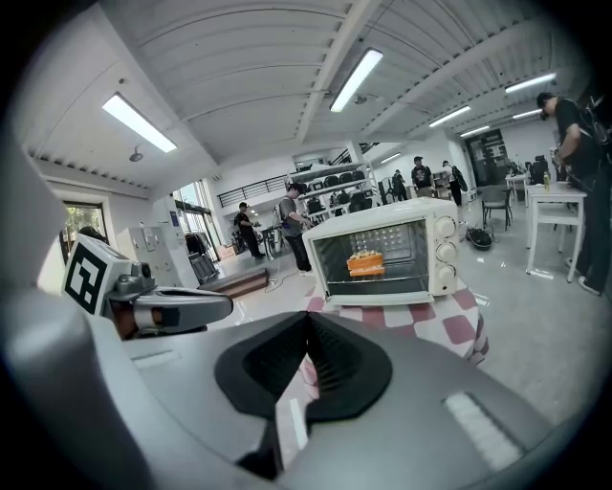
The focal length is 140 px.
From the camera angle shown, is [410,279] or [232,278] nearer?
[410,279]

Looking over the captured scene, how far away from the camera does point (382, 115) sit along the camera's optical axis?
2458 millimetres

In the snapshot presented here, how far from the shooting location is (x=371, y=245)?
1.986 ft

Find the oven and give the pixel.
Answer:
(382, 254)

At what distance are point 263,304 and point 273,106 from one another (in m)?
3.12

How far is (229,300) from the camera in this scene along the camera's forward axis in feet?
0.47

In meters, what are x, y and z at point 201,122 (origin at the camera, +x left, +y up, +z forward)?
(1.593, 1.730, 1.465)

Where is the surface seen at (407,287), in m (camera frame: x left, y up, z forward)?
(-0.286, -0.141, 0.359)

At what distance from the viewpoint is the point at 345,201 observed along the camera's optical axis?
2.94 m

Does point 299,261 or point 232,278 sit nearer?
point 299,261

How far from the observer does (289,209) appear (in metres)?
2.12

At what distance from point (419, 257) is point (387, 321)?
243 mm

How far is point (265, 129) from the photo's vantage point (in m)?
2.30

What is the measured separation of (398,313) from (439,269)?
0.534 ft

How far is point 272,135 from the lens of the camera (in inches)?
100.58

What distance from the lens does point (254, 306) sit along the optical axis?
2045 millimetres

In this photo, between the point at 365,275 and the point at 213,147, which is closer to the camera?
the point at 365,275

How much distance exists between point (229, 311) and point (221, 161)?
3.61m
